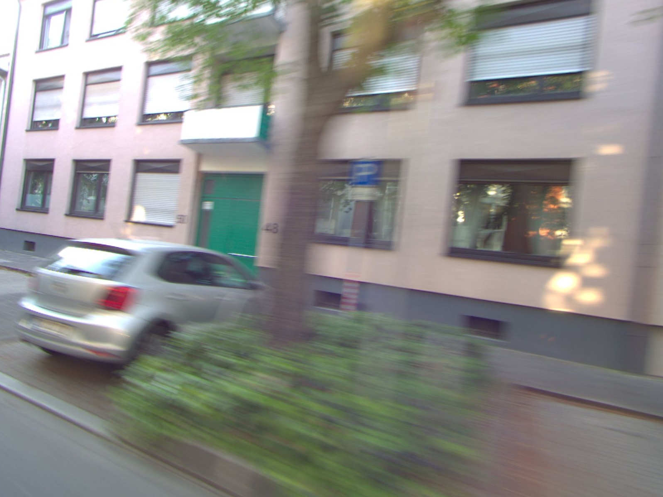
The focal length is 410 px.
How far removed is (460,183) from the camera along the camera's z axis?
28.6ft

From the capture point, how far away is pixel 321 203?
10.6ft

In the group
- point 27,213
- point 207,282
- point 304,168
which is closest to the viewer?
point 304,168

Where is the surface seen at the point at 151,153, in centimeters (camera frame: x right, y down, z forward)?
(-558, -284, 1238)

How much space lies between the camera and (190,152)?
11.7 metres

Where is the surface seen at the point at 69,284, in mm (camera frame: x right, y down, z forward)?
(-2599, 347, 3895)

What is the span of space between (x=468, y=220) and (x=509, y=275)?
4.97 ft

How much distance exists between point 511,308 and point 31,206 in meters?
16.9

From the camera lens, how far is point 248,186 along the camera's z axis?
11.1m

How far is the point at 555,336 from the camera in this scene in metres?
7.69

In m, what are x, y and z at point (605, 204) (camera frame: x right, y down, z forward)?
(4.78, -0.74, 7.49)

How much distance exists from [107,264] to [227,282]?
1781 mm

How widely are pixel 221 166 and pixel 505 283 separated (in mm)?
7774

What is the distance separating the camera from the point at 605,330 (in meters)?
7.38

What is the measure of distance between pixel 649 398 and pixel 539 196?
4.00m

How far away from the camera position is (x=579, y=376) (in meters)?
6.55

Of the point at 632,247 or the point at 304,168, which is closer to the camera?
the point at 304,168

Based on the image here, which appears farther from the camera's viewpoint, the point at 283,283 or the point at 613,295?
the point at 613,295

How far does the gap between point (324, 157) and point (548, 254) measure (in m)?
6.75

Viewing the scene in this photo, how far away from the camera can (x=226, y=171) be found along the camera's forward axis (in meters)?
11.3

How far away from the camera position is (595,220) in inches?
297

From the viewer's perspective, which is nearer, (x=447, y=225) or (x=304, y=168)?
(x=304, y=168)

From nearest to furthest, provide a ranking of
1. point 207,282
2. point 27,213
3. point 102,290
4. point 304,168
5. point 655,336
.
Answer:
point 304,168, point 102,290, point 207,282, point 655,336, point 27,213
